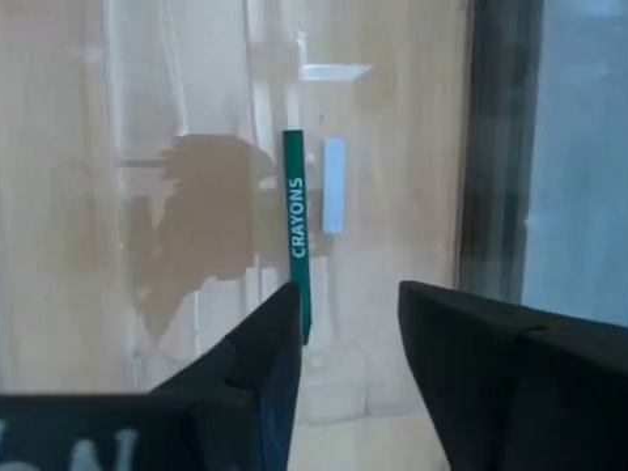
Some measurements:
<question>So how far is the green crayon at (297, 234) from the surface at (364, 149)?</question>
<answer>about 1.9 inches</answer>
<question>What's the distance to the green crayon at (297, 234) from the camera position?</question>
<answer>about 7.3 inches</answer>
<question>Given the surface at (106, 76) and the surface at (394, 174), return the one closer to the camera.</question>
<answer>the surface at (106, 76)</answer>
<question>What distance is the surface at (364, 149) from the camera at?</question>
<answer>about 7.4 inches</answer>
